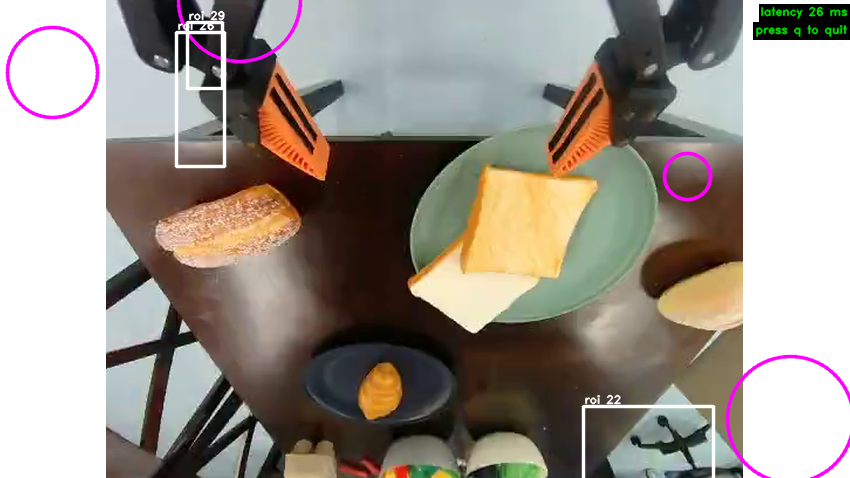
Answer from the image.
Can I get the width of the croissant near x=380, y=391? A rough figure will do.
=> roughly 7 centimeters
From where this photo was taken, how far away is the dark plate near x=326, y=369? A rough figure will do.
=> roughly 44 centimeters
